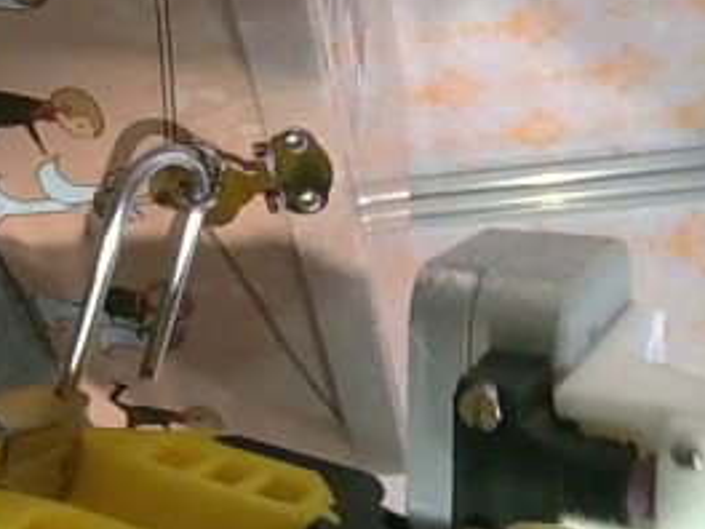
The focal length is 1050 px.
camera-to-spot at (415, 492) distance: 148 millimeters
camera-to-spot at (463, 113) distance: 823 millimeters
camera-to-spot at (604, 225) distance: 893 millimeters
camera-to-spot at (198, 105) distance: 204 millimeters
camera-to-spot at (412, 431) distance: 147 millimeters
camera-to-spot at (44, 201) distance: 225 millimeters
